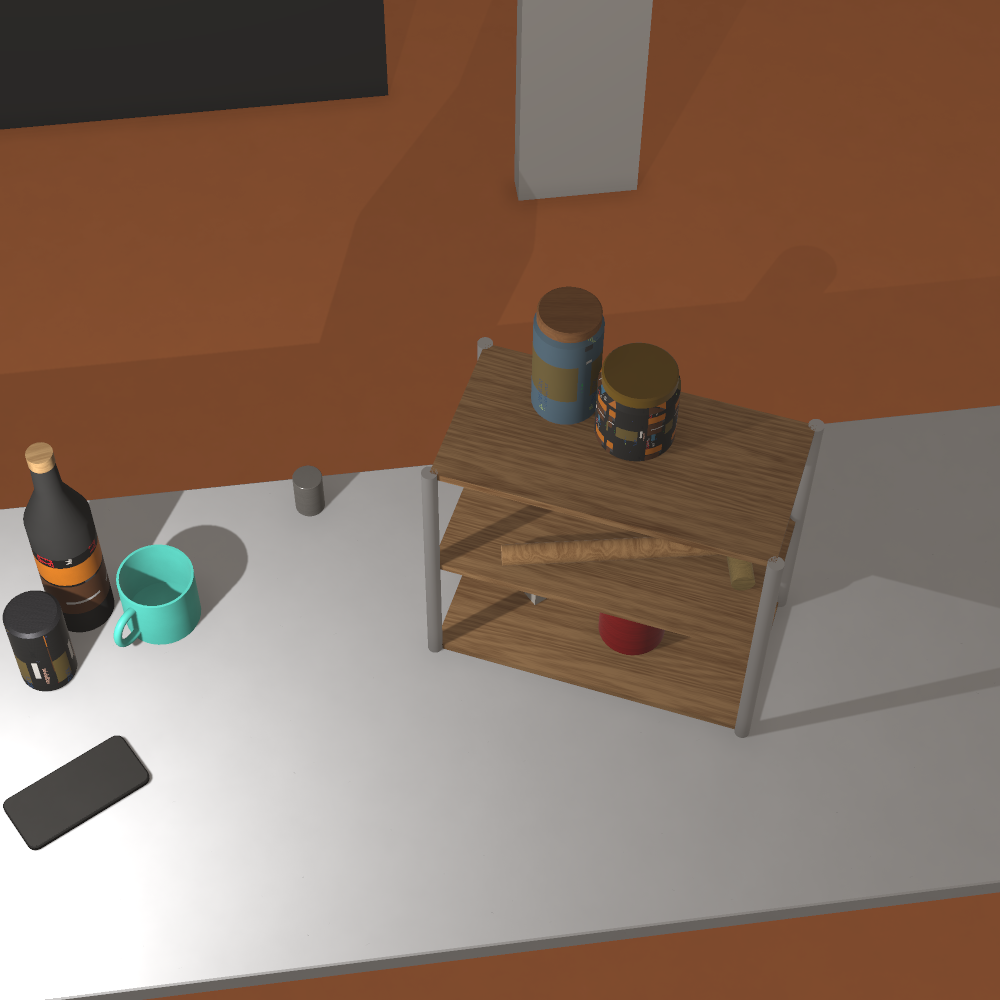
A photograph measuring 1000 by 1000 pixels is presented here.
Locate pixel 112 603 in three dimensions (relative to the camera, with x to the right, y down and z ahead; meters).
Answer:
(-0.467, 0.125, 2.433)

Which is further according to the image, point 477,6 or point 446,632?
point 477,6

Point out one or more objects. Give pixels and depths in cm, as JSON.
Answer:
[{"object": "mug", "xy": [157, 596], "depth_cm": 244.8}, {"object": "bottle", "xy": [66, 545], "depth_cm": 228.1}]

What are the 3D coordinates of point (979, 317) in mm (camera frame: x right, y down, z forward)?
(927, -353, 3905)

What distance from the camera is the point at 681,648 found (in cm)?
240.1

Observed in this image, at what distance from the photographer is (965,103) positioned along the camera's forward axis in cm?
426.5

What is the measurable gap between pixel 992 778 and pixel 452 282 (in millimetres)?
1917

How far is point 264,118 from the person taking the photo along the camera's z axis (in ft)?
13.858

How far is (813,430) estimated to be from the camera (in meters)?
2.176

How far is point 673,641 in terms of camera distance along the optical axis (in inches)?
94.78

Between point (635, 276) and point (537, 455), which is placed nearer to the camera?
point (537, 455)

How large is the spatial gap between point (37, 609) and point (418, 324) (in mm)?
1697

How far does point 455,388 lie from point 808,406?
0.661m

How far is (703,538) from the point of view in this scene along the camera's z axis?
2.089 meters

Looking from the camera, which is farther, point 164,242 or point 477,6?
point 477,6

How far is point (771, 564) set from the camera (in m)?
2.070

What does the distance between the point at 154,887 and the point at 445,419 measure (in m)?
1.651

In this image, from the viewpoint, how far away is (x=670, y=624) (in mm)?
2224
